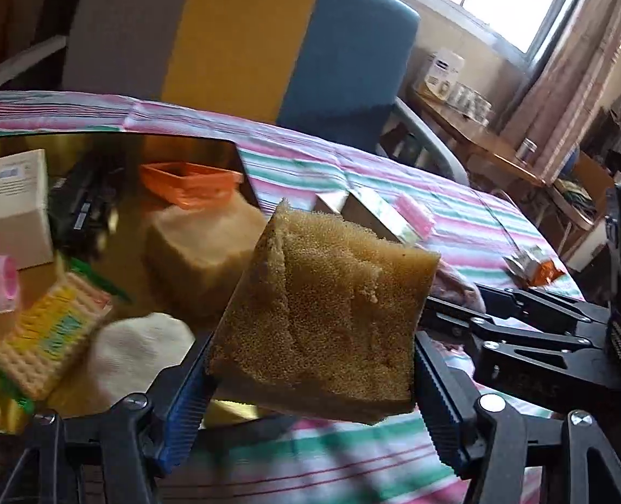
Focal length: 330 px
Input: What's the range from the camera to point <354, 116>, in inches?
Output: 40.1 in
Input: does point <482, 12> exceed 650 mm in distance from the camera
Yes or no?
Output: yes
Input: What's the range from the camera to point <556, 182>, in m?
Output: 1.395 m
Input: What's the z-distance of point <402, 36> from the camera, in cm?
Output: 90.2 cm
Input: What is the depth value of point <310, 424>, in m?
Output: 0.203 m
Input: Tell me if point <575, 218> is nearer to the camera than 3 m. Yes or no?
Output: yes
